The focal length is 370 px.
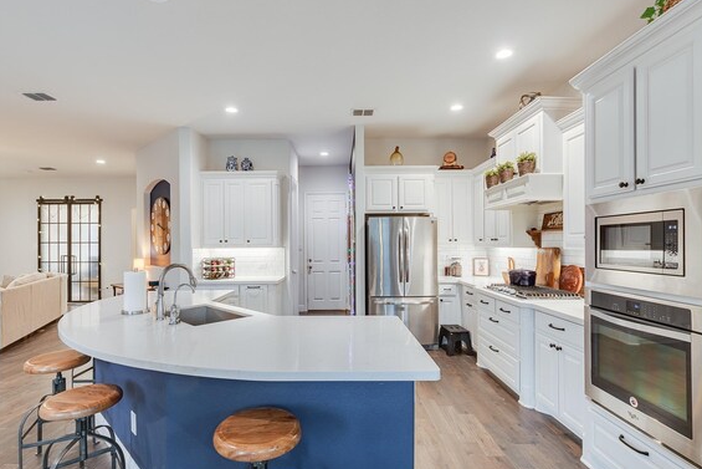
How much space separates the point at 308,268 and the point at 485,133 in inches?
152

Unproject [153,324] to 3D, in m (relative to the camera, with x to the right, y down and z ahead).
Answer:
(-1.20, 0.54, 2.20)

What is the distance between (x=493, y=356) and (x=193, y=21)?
386cm

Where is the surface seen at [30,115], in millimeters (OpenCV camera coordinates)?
(-3583, -1332, 3971)

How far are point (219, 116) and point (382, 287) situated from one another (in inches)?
112

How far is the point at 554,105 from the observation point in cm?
330

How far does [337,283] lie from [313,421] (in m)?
5.49

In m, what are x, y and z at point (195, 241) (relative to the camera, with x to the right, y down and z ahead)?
(-2.10, 0.10, 4.90)

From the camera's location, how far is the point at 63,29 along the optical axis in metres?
2.40

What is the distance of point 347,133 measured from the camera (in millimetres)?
5145

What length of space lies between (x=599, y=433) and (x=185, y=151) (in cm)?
487

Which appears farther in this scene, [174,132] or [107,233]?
[107,233]

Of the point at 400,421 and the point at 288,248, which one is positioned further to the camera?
the point at 288,248

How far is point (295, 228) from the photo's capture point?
6.24 meters

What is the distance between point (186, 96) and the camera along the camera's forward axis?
361 centimetres

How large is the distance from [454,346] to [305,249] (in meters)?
3.46

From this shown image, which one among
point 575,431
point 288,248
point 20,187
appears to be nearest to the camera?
point 575,431

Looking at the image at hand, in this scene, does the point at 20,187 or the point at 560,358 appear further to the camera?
the point at 20,187

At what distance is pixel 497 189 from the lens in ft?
13.0

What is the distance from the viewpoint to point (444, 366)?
4.24 m

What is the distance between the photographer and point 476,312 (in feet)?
14.5

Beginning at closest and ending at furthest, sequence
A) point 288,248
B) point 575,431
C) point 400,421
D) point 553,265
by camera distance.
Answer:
point 400,421 → point 575,431 → point 553,265 → point 288,248

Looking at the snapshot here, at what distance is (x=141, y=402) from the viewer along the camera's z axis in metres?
1.98
